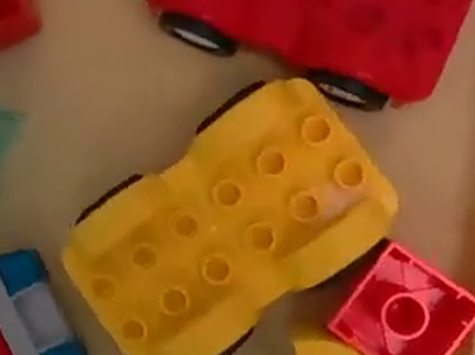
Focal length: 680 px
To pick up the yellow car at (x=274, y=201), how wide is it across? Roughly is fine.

~5 centimetres

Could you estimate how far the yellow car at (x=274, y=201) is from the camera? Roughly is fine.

~20 centimetres

